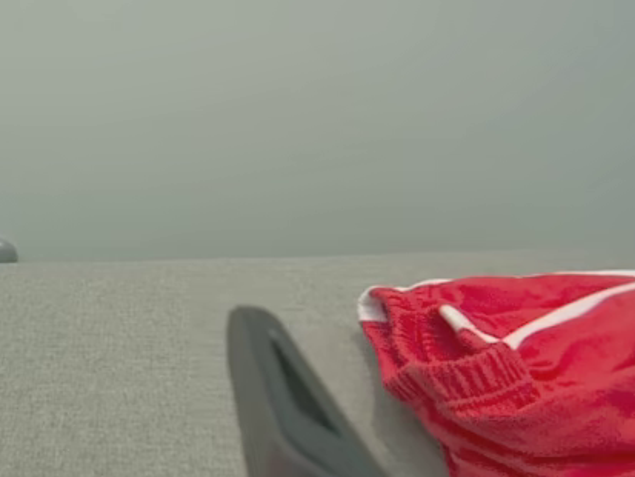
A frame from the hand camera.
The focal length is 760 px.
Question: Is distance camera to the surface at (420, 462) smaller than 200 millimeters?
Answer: No.

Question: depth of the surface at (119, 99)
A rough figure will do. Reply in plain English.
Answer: Maybe 701 millimeters.

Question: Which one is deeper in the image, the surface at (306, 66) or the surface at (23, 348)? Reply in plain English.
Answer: The surface at (306, 66) is farther.

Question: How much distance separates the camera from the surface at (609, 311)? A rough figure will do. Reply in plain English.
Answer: The camera is 356 millimeters from the surface at (609, 311).

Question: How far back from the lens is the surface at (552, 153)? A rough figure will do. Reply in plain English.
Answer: That's 800 millimeters.

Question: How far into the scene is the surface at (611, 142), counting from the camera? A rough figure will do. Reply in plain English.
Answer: The depth is 803 millimeters.

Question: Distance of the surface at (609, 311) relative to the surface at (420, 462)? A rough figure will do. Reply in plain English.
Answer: 103 millimeters

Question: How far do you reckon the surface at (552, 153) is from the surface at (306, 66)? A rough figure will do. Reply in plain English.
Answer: Somewhere around 247 millimeters.

